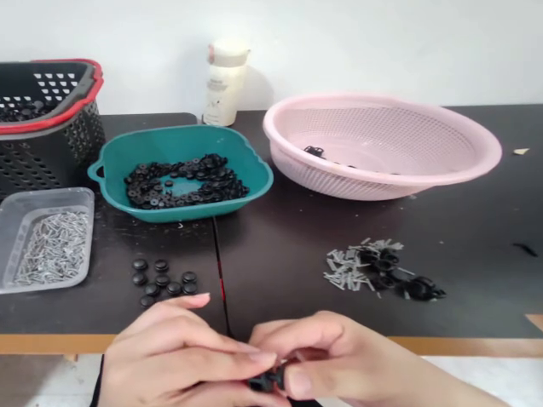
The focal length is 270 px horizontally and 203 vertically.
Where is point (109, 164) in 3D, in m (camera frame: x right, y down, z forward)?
(-0.216, -0.074, 0.327)

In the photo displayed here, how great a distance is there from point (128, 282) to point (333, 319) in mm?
214

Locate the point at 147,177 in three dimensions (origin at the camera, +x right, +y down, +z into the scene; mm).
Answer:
(-192, -57, 399)

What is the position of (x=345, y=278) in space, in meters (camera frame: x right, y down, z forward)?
(0.076, 0.114, 0.363)

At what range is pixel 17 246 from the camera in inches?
9.83

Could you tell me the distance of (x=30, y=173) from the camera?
269 mm

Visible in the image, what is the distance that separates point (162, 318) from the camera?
0.488 feet

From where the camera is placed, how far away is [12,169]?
25.5 cm

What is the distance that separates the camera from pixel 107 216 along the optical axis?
1.107 feet

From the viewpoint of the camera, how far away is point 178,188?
1.320 ft

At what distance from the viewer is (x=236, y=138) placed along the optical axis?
40.5 cm

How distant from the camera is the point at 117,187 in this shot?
332mm

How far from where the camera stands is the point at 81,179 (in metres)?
0.32

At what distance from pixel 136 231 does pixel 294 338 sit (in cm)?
24.6
